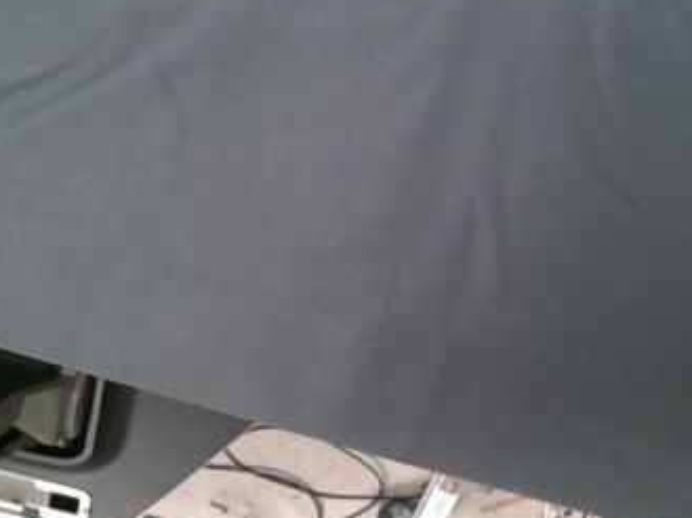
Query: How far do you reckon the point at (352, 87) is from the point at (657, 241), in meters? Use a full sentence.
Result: A string stretched from the point at (352, 87) to the point at (657, 241) would measure 0.089 meters.
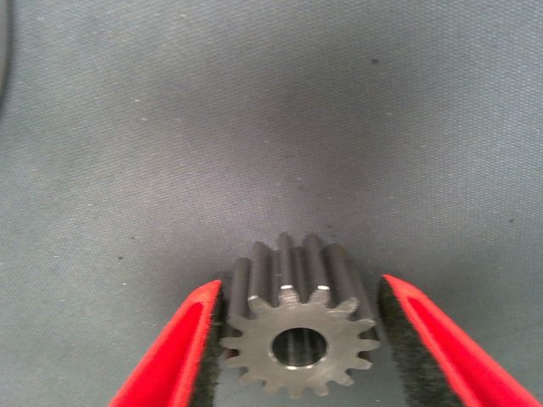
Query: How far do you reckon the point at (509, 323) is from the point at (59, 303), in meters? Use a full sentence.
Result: A string stretched from the point at (509, 323) to the point at (59, 303) would measure 0.156 meters.
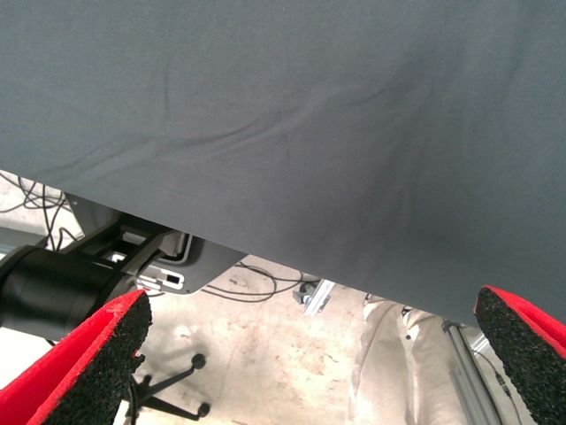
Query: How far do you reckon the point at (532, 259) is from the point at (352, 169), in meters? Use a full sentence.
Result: A string stretched from the point at (532, 259) to the point at (352, 169) would measure 0.144 meters.
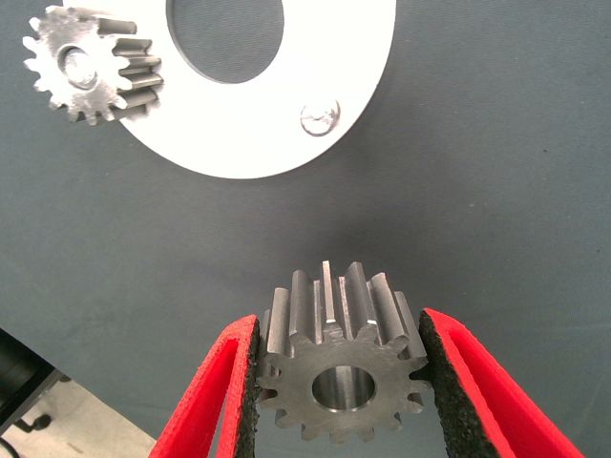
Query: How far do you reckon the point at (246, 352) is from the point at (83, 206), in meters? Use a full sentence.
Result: A string stretched from the point at (246, 352) to the point at (83, 206) would measure 0.170 meters.
